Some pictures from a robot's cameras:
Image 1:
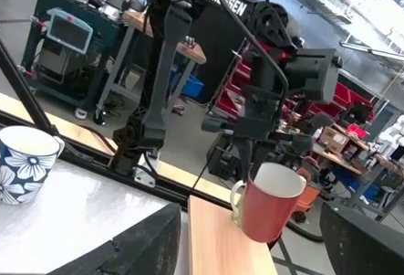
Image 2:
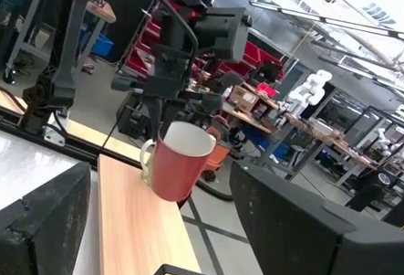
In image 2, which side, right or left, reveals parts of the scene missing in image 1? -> Right.
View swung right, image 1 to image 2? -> Yes.
